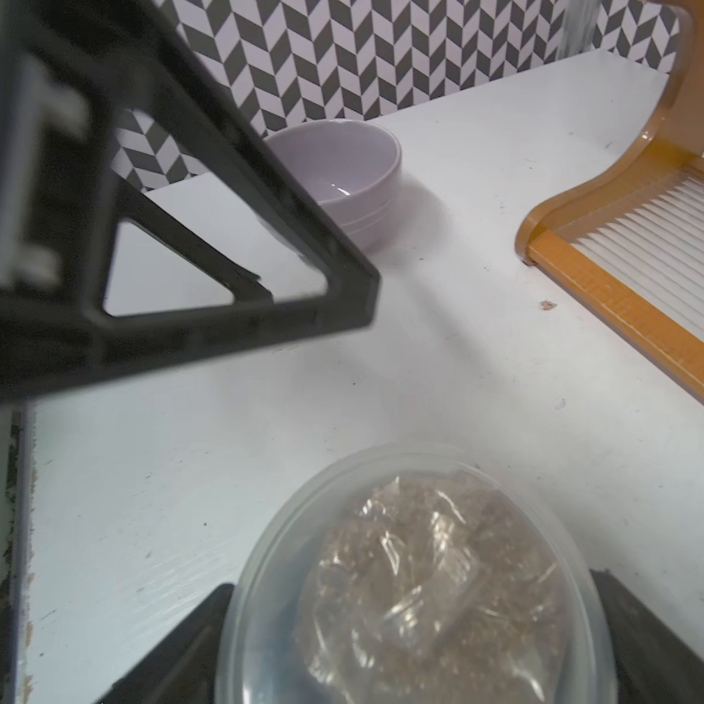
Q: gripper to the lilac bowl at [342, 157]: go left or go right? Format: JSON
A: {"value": "left"}
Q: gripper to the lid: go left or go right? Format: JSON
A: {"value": "left"}
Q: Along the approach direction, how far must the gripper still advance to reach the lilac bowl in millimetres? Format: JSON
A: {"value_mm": 297}
